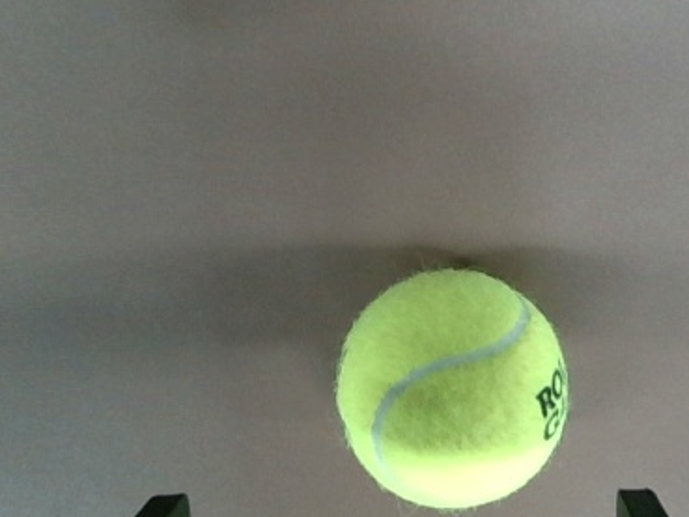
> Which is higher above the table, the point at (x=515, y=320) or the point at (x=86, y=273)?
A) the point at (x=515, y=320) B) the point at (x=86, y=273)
A
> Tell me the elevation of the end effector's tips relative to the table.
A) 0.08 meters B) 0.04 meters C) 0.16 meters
A
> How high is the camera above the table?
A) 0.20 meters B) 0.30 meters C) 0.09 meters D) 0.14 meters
A
